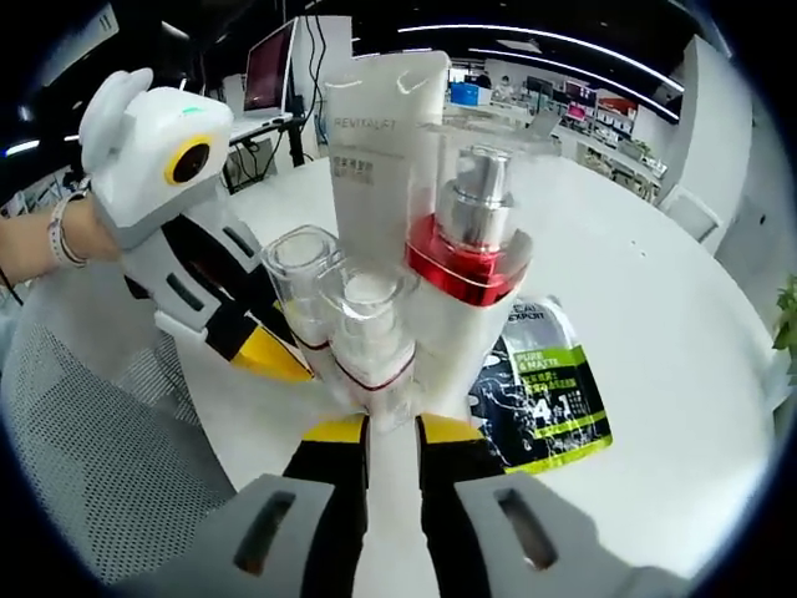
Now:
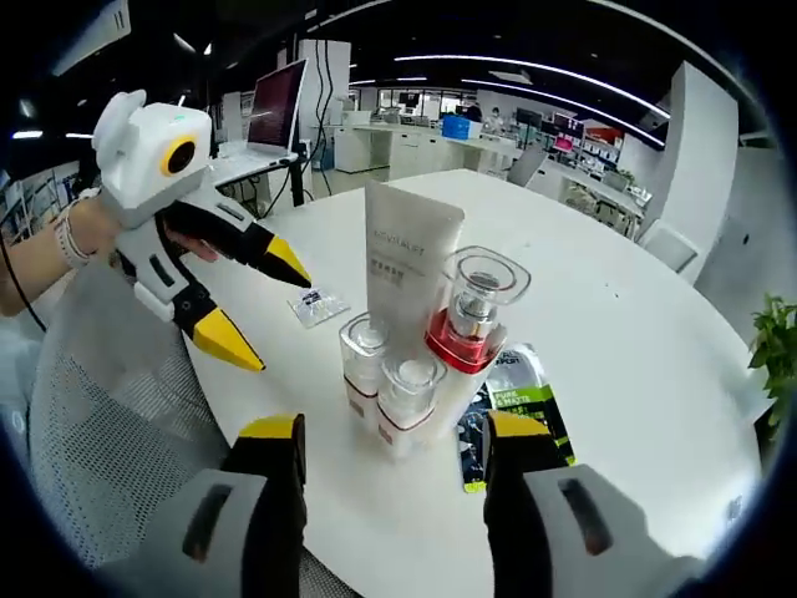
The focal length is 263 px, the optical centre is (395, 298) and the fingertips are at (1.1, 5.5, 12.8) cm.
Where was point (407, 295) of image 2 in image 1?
[380, 193]
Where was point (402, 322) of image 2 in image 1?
[376, 232]
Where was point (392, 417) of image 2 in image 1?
[355, 373]
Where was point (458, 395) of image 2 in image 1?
[467, 343]
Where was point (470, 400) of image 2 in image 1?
[483, 357]
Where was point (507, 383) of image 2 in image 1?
[531, 342]
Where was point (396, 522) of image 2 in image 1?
[389, 515]
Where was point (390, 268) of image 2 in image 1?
[356, 162]
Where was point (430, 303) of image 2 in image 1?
[409, 196]
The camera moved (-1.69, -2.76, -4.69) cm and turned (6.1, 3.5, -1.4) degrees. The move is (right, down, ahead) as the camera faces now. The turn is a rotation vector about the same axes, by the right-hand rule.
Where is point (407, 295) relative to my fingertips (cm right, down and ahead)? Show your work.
Match in image 1: (380, 193)
Lens distortion: small
Corrected for the turn = (380, 193) rotated by (-6.1, -3.5, 1.4) degrees = (367, 223)
Shift in y = 223 − 295 = -72 px
Pixels from centre = 223 − 298 = -75 px
Depth = (focal length × move down − pixels from centre × move ahead) / shift = (263 × (-2.76) − (-75) × (-4.69)) / (-72) = (-725.88 − 351.75) / (-72) = -1077.63 / (-72) = 15.0 cm
Right of the camera = (x − centre x) × depth / focal length = (407 − 395) × 15.0 / 263 = 0.7 cm
Down from the camera = (y − centre y) × depth / focal length = (295 − 298) × 15.0 / 263 = -0.2 cm
Offset = (right, down, depth) − fingertips = (0.7, -0.2, 15.0) − (1.1, 5.5, 12.8) = (-0.4, -5.7, 2.2) cm
If I closed now, would that point be between the fingertips? no
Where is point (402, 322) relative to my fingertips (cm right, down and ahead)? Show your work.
Match in image 1: (376, 232)
Lens distortion: small
Corrected for the turn = (376, 232) rotated by (-6.1, -3.5, 1.4) degrees = (362, 260)
Shift in y = 260 − 322 = -62 px
Pixels from centre = 260 − 298 = -38 px
Depth = (focal length × move down − pixels from centre × move ahead) / shift = (263 × (-2.76) − (-38) × (-4.69)) / (-62) = (-725.88 − 178.22) / (-62) = -904.1 / (-62) = 14.6 cm
Right of the camera = (x − centre x) × depth / focal length = (402 − 395) × 14.6 / 263 = 0.4 cm
Down from the camera = (y − centre y) × depth / focal length = (322 − 298) × 14.6 / 263 = 1.3 cm
Offset = (right, down, depth) − fingertips = (0.4, 1.3, 14.6) − (1.1, 5.5, 12.8) = (-0.7, -4.2, 1.8) cm
If I closed now, would that point be between the fingertips? no
